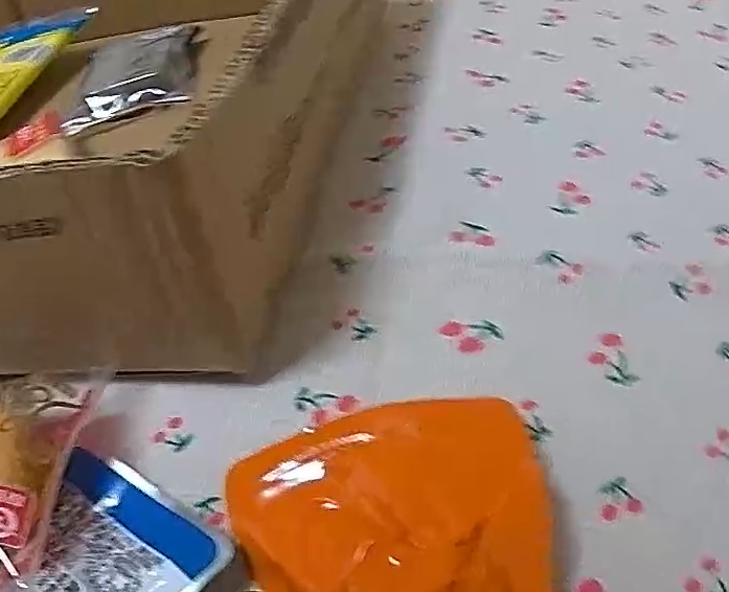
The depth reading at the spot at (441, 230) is 254 mm.
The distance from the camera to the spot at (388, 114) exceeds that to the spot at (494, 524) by 173 mm.
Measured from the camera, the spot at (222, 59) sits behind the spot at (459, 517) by 214 mm.
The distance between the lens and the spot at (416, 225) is 258 mm.
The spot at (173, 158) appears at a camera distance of 166 mm.
